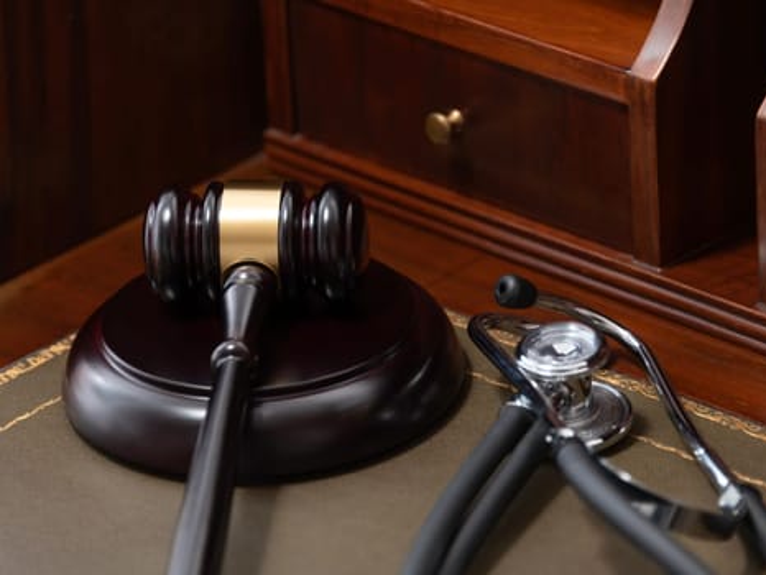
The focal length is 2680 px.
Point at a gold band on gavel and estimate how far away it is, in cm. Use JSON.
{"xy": [250, 224], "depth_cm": 104.7}
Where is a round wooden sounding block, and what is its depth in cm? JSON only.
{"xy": [293, 390], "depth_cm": 102.7}
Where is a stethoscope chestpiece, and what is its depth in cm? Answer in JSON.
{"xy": [576, 381], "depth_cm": 102.5}
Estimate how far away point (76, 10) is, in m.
1.203
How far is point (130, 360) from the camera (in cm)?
104.5
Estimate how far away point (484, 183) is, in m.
1.213
